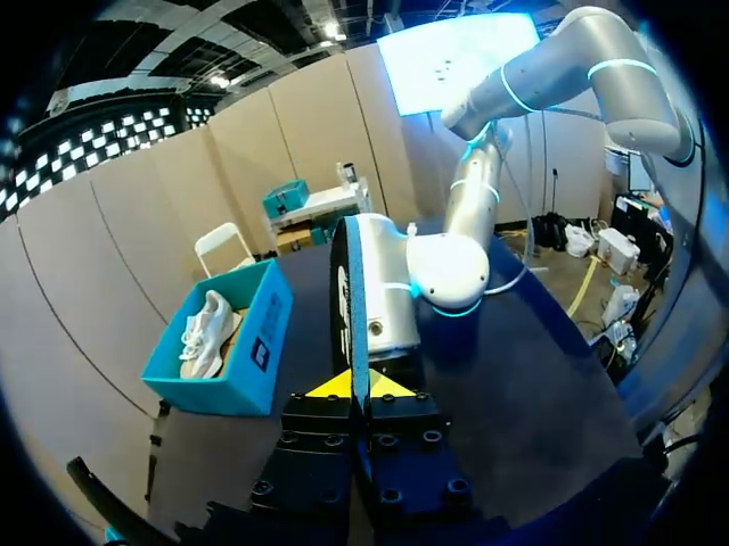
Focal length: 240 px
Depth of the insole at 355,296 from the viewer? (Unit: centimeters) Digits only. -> 10.3
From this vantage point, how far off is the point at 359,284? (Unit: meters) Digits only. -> 0.105
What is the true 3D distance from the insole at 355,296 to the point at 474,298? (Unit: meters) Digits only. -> 0.223
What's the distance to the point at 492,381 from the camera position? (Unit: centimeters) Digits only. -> 34.0
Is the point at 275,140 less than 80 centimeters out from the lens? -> no
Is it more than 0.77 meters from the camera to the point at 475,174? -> no
